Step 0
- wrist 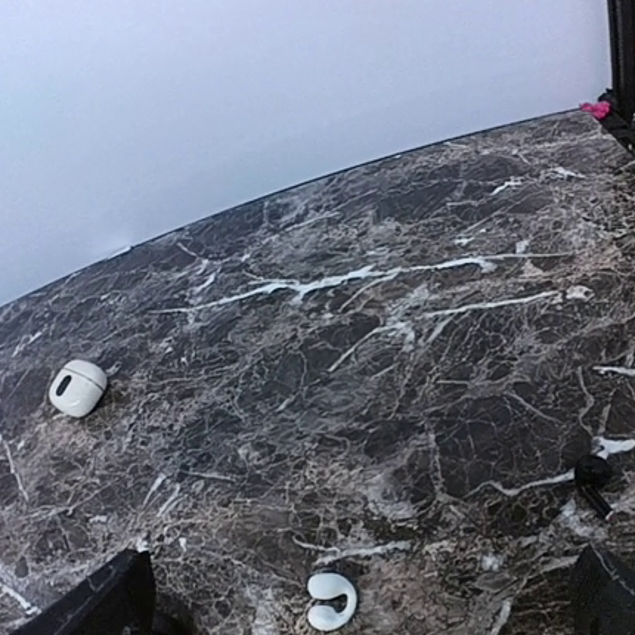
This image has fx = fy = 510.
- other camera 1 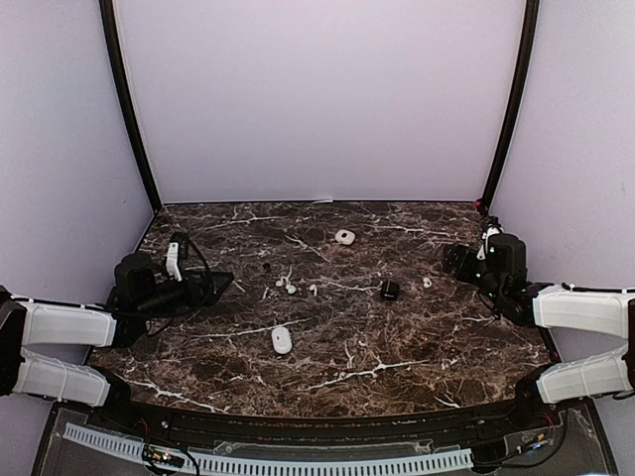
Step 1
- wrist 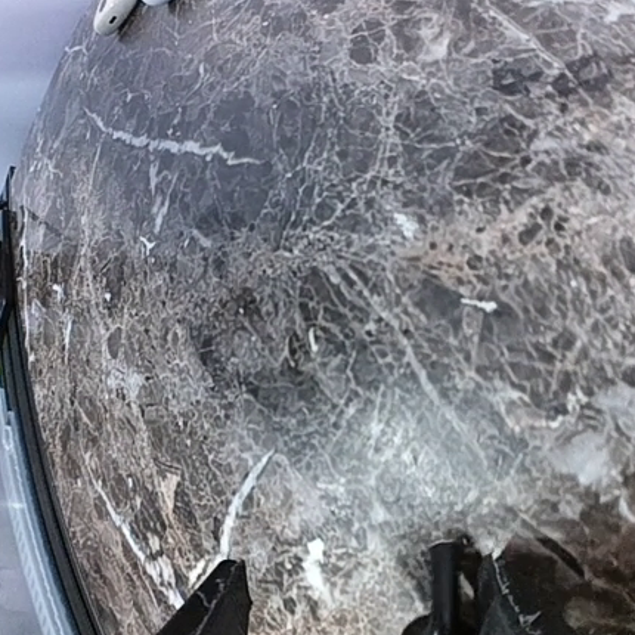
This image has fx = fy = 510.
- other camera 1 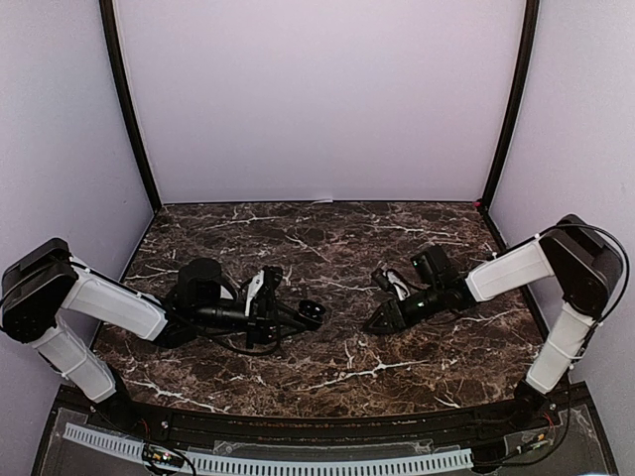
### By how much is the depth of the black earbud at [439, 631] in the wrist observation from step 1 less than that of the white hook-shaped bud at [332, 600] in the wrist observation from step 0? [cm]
12.2 cm

